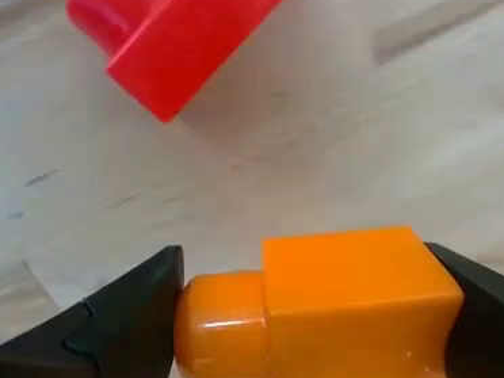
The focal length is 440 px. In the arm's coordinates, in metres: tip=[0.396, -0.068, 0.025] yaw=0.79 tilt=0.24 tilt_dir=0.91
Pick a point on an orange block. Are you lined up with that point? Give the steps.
Orange block: pixel (339, 306)
Where the gripper would land: (304, 262)
Gap right in the image ≈ -0.001 m
Gap up in the image ≈ 0.004 m
Image right, in the arm's axes = (cos(yaw), sin(yaw)) = (cos(0.79), sin(0.79)) = (0.704, 0.710)
Image up, in the arm's axes = (-sin(yaw), cos(yaw)) = (-0.710, 0.704)
Move = gap right * image right + gap up * image up = -0.001 * (0.704, 0.710) + 0.004 * (-0.710, 0.704) = (-0.004, 0.002) m
New position = tip + move = (0.396, -0.068) + (-0.004, 0.002) = (0.392, -0.066) m
Distance to move = sqrt((-0.004)^2 + 0.002^2) = 0.004 m
Lined up (within 0.02 m)? 0.004 < 0.02, so yes
